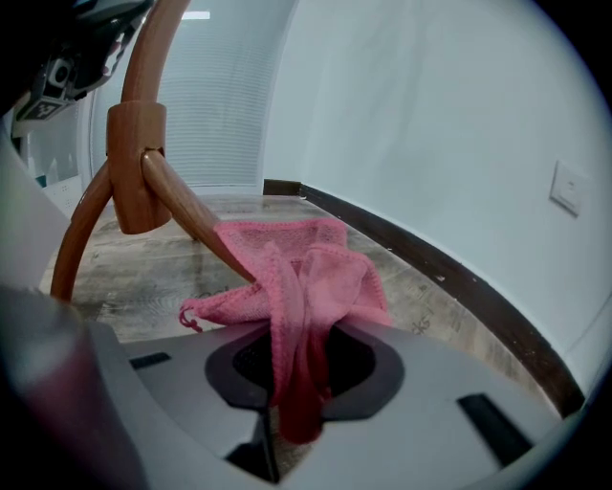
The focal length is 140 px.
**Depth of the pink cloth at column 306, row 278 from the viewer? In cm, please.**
About 9.2 cm.

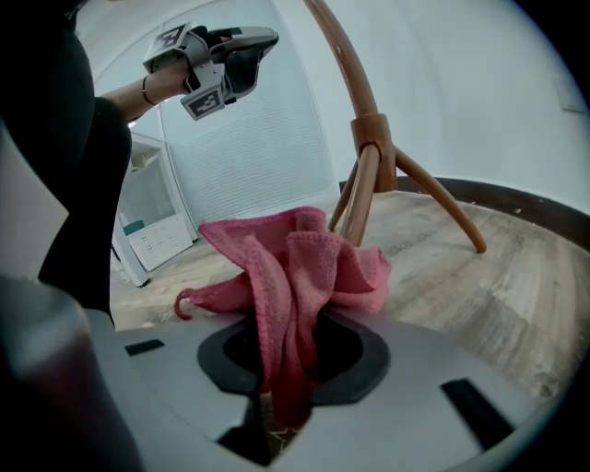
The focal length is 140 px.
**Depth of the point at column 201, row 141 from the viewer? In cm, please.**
About 70.5 cm.

